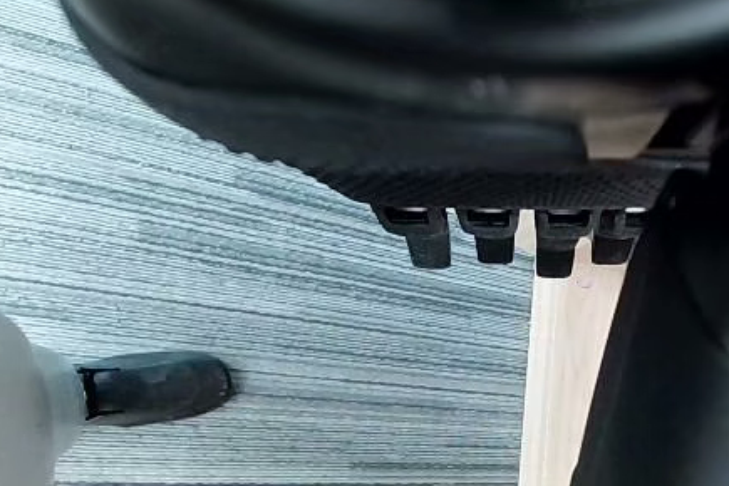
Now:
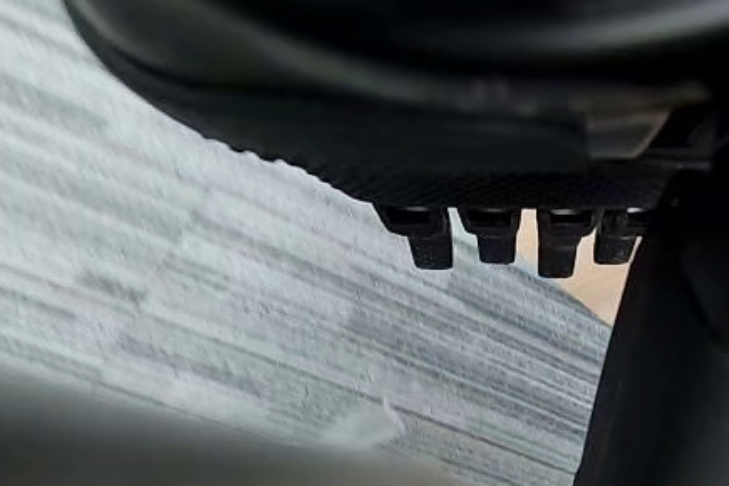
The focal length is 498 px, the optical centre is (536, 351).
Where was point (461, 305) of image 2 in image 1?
[254, 197]
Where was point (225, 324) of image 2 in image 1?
[5, 259]
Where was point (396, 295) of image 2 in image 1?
[179, 199]
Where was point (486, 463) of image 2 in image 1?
[321, 339]
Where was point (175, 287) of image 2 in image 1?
out of view
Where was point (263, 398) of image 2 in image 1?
[70, 321]
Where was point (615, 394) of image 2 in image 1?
on the gripper
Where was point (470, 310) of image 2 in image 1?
[264, 200]
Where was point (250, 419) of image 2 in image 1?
[64, 343]
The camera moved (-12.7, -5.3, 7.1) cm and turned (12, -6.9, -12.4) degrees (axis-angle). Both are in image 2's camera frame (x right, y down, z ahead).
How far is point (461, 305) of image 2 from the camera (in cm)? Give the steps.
Match in image 1: (254, 197)
Lens distortion: small
With the camera's turn undone = (254, 197) rotated by (-12, 6.9, 12.4) degrees = (364, 266)
Disparity in x = 364 − 461 = -97 px
Pixels from centre = 364 − 536 = -172 px
Depth = (focal length × move right − pixels from centre × move ahead) ÷ disparity = (498 × (-12.7) − (-172) × 7.1) ÷ (-97) = (-6324.6 − (-1221.2)) ÷ (-97) = -5103.4 ÷ (-97) = 52.6 cm
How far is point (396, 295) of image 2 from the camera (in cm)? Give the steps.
Match in image 1: (179, 199)
Lens distortion: small
With the camera's turn undone = (179, 199) rotated by (-12, 6.9, 12.4) degrees = (302, 256)
Disparity in x = 302 − 396 = -94 px
Pixels from centre = 302 − 536 = -234 px
Depth = (focal length × move right − pixels from centre × move ahead) ÷ disparity = (498 × (-12.7) − (-234) × 7.1) ÷ (-94) = (-6324.6 − (-1661.4)) ÷ (-94) = -4663.2 ÷ (-94) = 49.6 cm
